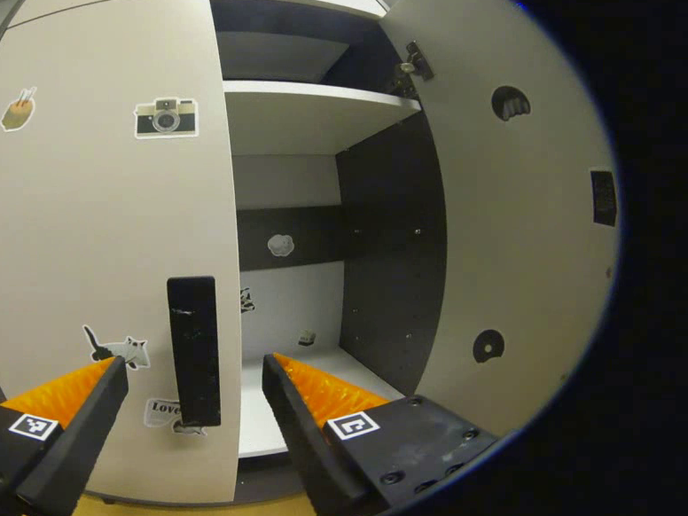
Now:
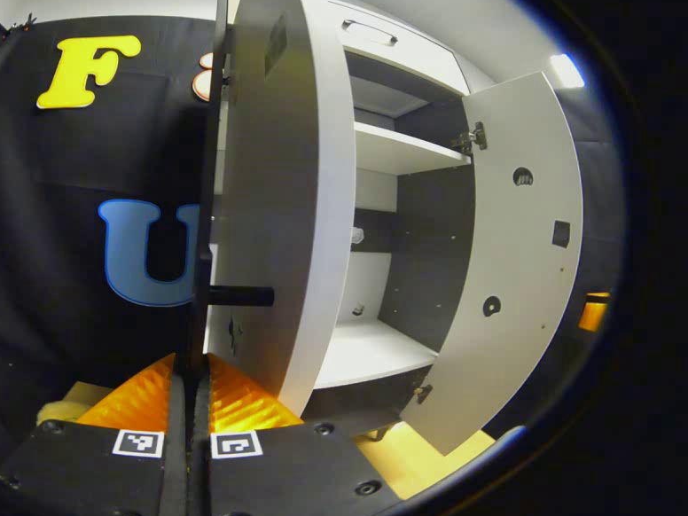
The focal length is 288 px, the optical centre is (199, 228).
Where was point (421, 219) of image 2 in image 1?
[372, 208]
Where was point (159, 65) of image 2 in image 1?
hidden
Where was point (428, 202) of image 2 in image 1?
[378, 181]
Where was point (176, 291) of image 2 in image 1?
hidden
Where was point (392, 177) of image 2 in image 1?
[328, 159]
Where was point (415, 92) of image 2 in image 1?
[311, 29]
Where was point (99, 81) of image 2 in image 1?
out of view
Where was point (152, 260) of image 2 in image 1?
hidden
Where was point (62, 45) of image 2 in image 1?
out of view
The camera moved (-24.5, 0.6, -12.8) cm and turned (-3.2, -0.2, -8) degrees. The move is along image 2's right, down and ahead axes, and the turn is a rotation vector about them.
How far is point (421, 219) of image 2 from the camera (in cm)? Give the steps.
In image 1: (372, 208)
Lens distortion: too large to triangulate
Estimated depth ≈ 54.0 cm
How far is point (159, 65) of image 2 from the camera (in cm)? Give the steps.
In image 1: hidden, so can't triangulate
Estimated depth ≈ 70.1 cm
